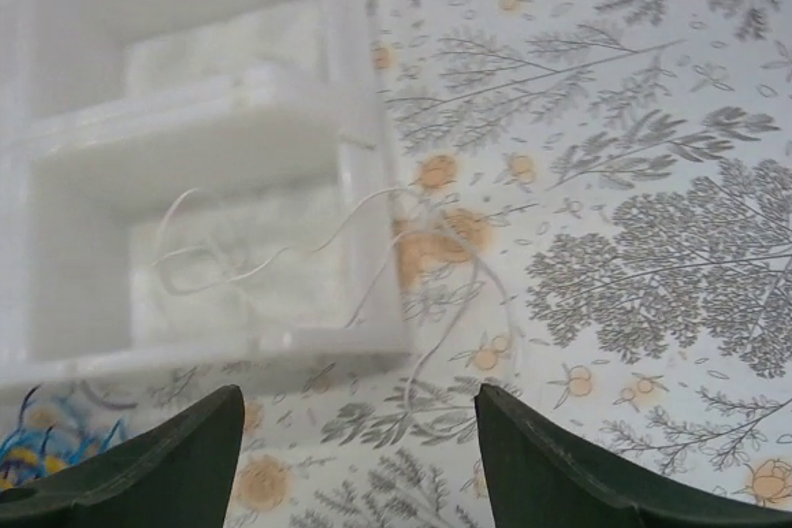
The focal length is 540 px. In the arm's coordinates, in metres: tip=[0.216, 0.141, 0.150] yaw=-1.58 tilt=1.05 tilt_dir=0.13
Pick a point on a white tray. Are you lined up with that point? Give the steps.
White tray: pixel (64, 145)
Going straight down, the gripper lands at: (426, 407)
Gap right in the image: about -0.163 m
Gap up in the image: about 0.126 m
Image right, in the arm's axes = (cos(yaw), sin(yaw)) = (cos(-1.58), sin(-1.58)) = (-0.009, -1.000)
Image up, in the arm's axes = (-sin(yaw), cos(yaw)) = (1.000, -0.009)
Move = gap right * image right + gap up * image up = -0.163 * (-0.009, -1.000) + 0.126 * (1.000, -0.009) = (0.127, 0.162) m
Target = tip + move = (0.216, 0.141) + (0.127, 0.162) = (0.343, 0.303) m
Distance to move = sqrt(0.127^2 + 0.162^2) = 0.206 m
Lined up (within 0.02 m)? 0.206 >= 0.02, so no
